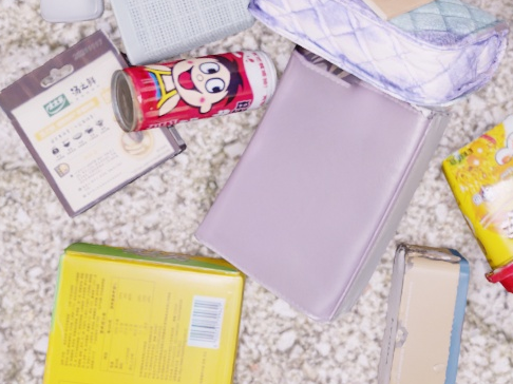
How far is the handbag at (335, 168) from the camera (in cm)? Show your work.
Edge pixels: (373, 86), (265, 288)
Real size ≈ 19.3 cm
Apparent size = √((373 − 265)² + (288 − 86)²) = 229 px
Focal length ≈ 970 px
Distance from the camera = focal length × real size / apparent size = 970 × 19.3 / 229 = 81.8 cm
